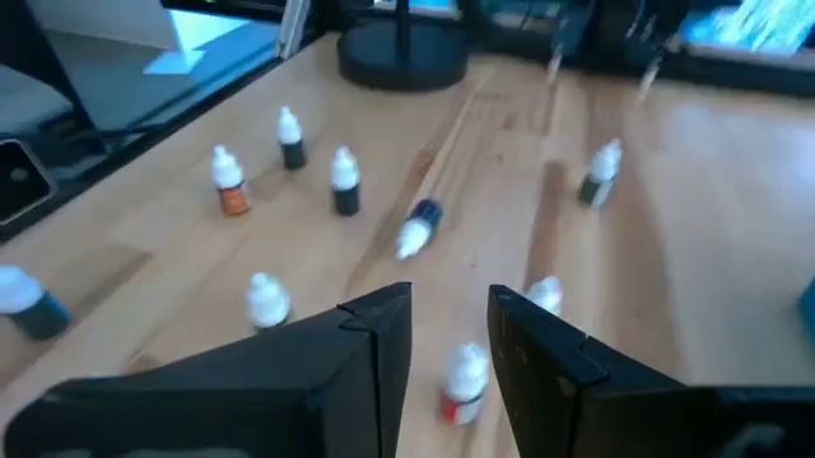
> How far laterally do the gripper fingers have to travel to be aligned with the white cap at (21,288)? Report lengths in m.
0.196 meters left.
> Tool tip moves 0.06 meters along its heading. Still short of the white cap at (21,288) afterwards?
yes
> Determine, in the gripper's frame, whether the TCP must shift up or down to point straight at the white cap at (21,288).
Down.
